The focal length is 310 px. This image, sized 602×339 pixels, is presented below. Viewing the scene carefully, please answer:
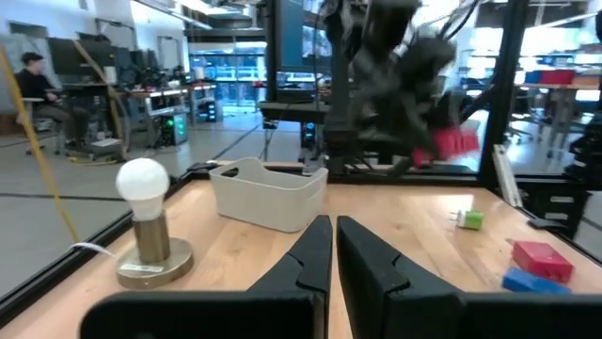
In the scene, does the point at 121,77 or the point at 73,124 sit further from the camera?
the point at 121,77

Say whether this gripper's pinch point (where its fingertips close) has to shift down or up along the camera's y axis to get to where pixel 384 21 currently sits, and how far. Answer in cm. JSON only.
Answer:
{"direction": "up", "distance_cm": 21.2}

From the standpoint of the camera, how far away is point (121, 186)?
1.196 feet

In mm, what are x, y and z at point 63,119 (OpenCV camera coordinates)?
(-2783, -620, 3491)

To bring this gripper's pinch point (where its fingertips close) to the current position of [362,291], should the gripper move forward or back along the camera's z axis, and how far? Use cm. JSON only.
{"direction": "back", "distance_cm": 3.6}

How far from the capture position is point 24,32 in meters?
3.971

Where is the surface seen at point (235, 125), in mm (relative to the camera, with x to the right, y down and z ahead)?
(-1125, -776, 5048)

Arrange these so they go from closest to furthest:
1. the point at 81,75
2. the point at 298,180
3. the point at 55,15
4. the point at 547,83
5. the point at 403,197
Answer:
the point at 298,180, the point at 403,197, the point at 81,75, the point at 547,83, the point at 55,15

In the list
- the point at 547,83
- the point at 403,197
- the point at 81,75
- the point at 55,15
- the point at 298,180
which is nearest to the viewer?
the point at 298,180

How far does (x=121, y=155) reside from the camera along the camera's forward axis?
151.14 inches

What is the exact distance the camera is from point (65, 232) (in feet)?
6.883

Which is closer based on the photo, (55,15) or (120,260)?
(120,260)

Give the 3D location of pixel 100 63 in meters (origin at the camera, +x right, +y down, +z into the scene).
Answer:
(-2.377, -1.274, 3.522)

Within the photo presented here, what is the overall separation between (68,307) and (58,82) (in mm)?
4106

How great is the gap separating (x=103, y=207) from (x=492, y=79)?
281.4 cm

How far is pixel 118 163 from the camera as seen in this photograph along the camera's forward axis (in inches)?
145.33

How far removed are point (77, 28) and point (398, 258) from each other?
570.9 cm

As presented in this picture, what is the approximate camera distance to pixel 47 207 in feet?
8.140

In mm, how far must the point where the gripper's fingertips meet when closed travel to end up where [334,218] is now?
471

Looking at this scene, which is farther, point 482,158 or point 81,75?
point 81,75

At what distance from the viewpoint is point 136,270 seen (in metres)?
0.387

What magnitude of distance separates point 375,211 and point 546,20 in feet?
17.169

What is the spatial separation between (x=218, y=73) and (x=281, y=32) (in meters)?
4.158

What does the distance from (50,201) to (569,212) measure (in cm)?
337.9

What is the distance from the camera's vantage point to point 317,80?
115.5 centimetres

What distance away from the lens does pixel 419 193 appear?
707 mm

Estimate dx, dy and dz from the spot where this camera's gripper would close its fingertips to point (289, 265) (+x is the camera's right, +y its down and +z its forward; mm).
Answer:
(-13, 2, -41)
